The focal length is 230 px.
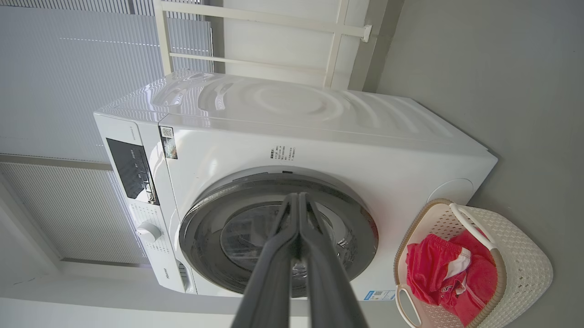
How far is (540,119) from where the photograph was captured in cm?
38.8

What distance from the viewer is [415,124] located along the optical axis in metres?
0.518

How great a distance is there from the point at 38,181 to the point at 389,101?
2165 millimetres

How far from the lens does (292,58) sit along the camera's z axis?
1.105 meters

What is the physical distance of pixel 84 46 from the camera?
1075 mm

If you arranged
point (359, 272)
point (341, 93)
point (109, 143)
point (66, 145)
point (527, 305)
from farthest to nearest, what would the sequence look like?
point (66, 145) → point (341, 93) → point (359, 272) → point (109, 143) → point (527, 305)

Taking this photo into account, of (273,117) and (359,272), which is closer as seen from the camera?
(273,117)

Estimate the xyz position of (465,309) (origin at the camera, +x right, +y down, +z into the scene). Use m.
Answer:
(0.303, 0.256, 0.369)

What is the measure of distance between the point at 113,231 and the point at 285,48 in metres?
1.809

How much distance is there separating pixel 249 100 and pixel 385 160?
342 millimetres

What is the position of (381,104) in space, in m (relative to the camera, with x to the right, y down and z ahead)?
(0.265, -0.165, 0.645)

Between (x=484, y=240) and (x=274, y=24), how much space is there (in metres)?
1.097

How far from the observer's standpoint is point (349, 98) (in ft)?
2.175

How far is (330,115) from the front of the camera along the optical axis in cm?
50.9

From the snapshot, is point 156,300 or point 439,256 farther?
point 156,300

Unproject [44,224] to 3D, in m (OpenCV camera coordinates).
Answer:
(-1.895, 0.487, 1.644)

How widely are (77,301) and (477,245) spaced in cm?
248.1

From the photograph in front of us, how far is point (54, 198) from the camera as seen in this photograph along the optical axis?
1.514 m

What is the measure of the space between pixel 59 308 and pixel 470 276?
2.492 metres

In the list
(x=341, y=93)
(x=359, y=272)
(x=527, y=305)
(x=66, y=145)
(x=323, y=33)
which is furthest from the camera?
(x=66, y=145)

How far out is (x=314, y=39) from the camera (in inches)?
41.82

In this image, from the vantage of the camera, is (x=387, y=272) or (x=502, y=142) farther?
(x=387, y=272)

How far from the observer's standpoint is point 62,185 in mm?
1456
